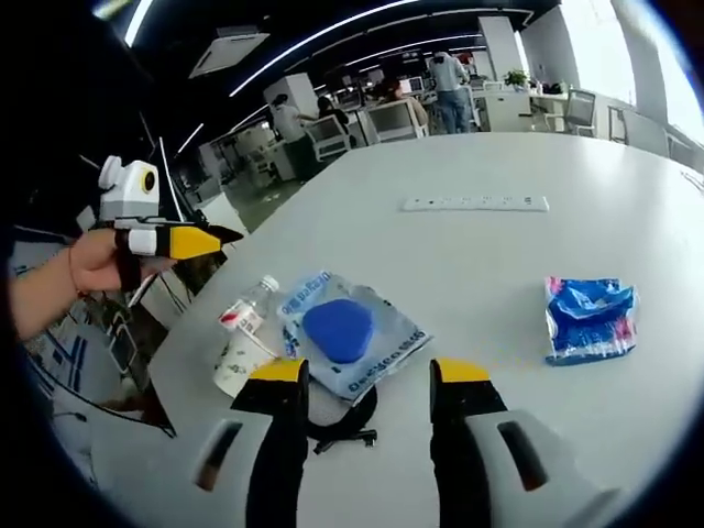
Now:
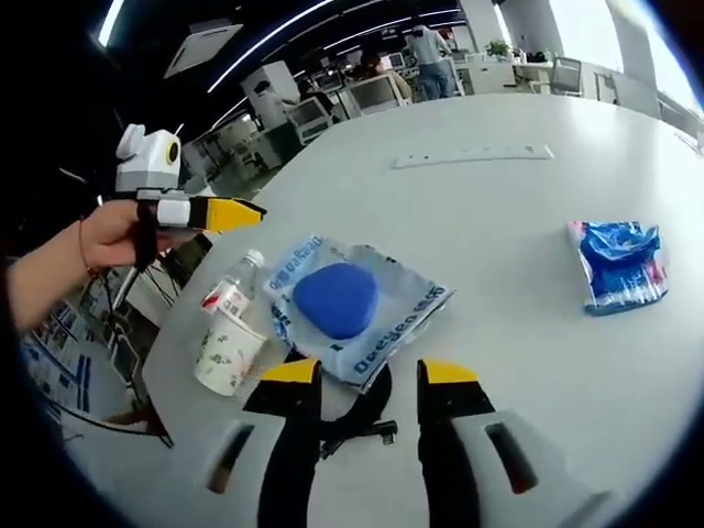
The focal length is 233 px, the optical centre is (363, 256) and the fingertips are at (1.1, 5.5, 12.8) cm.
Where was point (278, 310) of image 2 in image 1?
[289, 333]
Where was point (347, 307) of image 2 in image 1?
[346, 338]
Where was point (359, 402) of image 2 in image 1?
[349, 413]
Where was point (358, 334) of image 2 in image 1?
[354, 361]
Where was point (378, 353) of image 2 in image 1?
[367, 379]
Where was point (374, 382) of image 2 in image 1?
[362, 399]
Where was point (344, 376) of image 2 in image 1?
[340, 392]
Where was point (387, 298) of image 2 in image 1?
[380, 335]
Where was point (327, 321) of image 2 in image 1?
[329, 347]
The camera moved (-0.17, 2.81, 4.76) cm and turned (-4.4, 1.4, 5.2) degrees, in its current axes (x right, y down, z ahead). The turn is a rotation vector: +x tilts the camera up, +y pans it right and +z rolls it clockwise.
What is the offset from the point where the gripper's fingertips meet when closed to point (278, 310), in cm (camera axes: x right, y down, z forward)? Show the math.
Same point in image 1: (289, 333)
Lens distortion: small
With the camera's turn undone = (289, 333) rotated by (4.4, -1.4, -5.2) degrees = (291, 321)
Disparity in x = 291 − 278 = 13 px
Pixels from centre = 291 − 363 = -72 px
Depth = (focal length × move right − pixels from centre × move ahead) ÷ disparity = (233 × (-0.17) − (-72) × 4.76) ÷ 13 = (-39.61 − (-342.72)) ÷ 13 = 303.11 ÷ 13 = 23.3 cm
Right of the camera ≈ -9.1 cm
Down from the camera ≈ 5.8 cm
Offset = (right, down, depth) − fingertips = (-9.1, 5.8, 23.3) − (1.1, 5.5, 12.8) = (-10.2, 0.3, 10.5) cm
If I closed now, would that point be between the fingertips? no
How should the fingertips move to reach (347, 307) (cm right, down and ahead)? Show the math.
Same point in image 1: (346, 338)
Lens distortion: too large to triangulate
Depth by eye ≈ 20.1 cm
Right of the camera ≈ -1.5 cm
Down from the camera ≈ 4.5 cm
Offset = (right, down, depth) − fingertips = (-1.5, 4.5, 20.1) − (1.1, 5.5, 12.8) = (-2.6, -1.0, 7.3) cm
If I closed now, would that point be between the fingertips? no
